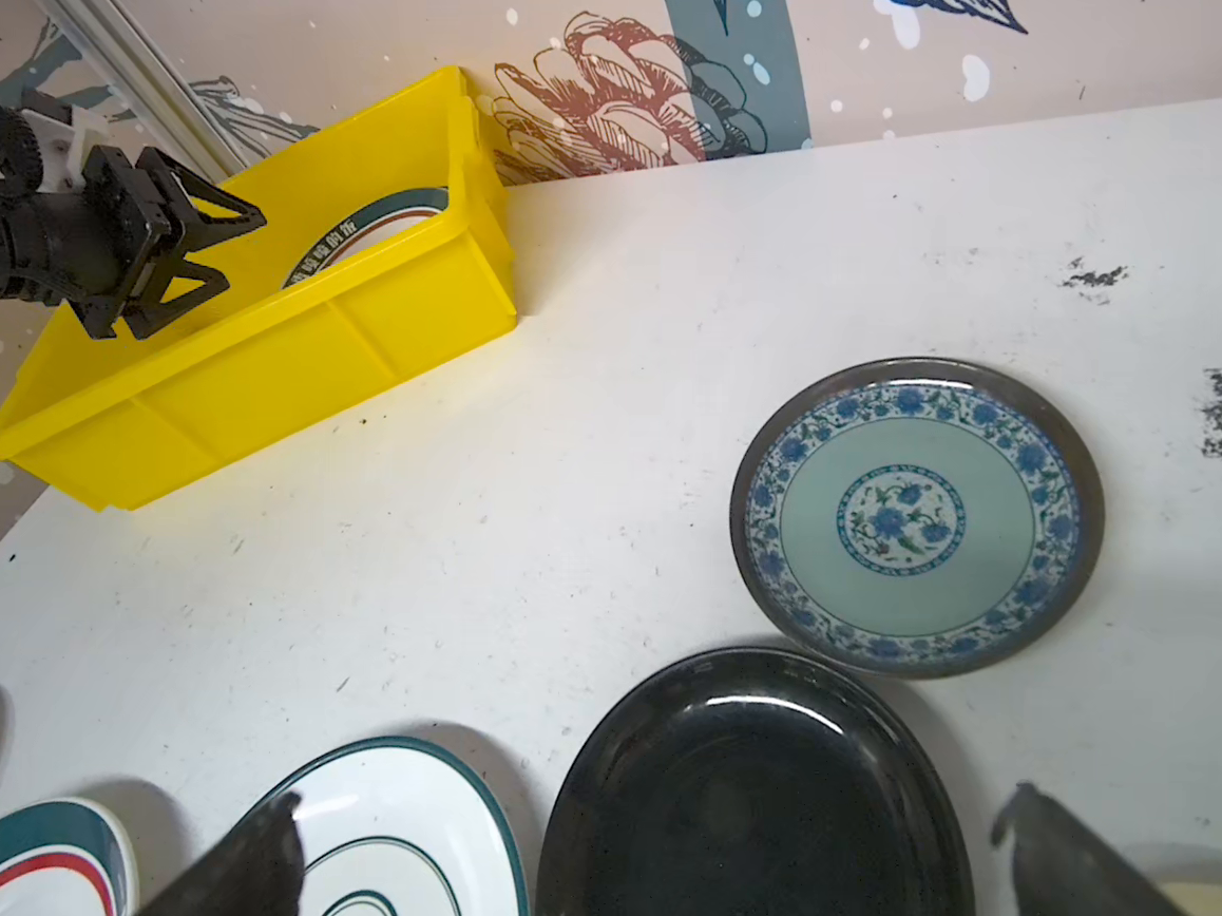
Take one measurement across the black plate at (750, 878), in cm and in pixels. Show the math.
Real span ≈ 15.0 cm
Edge pixels: (541, 859), (967, 859)
Span in the image = 967 − 541 = 426 px
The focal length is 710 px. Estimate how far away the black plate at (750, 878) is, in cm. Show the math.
Distance from the camera = focal length × real span / span in the image = 710 × 15.0 / 426 = 25.0 cm
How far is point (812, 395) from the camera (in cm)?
36.2
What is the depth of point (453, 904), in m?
0.285
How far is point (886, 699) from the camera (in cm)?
27.7
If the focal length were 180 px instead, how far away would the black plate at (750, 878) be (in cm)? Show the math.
Distance from the camera = focal length × real span / span in the image = 180 × 15.0 / 426 = 6.3 cm
